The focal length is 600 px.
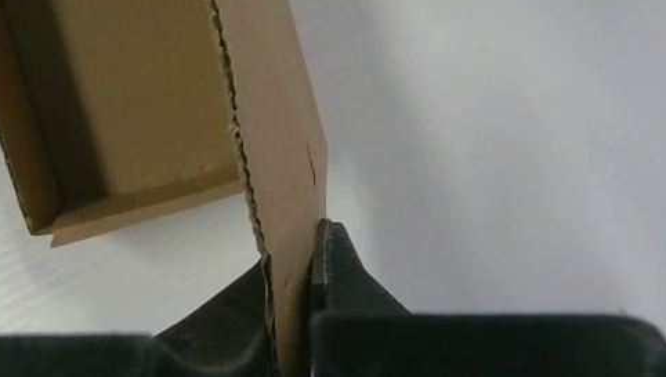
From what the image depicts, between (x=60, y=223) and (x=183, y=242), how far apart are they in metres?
0.05

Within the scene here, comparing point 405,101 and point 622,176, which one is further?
point 622,176

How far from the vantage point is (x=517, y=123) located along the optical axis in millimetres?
293

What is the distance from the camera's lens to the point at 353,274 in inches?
4.19

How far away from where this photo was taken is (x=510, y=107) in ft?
0.95

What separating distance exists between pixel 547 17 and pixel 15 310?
272mm

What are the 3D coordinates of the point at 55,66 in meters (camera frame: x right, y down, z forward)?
(-0.106, -0.047, 0.227)

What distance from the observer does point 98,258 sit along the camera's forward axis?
9.43 inches

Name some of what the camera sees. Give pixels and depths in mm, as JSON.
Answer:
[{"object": "paper box", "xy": [116, 11], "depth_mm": 230}]

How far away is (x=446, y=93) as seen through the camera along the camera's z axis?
0.28 meters

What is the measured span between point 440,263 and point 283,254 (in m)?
0.20

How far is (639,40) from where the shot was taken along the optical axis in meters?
0.31

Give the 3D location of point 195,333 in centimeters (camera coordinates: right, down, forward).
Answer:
(-1.8, 1.9, 8.1)

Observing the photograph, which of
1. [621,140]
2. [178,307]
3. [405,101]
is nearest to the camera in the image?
[178,307]

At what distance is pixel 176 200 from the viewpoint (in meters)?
0.24

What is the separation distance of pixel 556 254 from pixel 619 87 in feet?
0.31

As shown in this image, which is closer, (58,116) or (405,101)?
(58,116)

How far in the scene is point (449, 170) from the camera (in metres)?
0.28
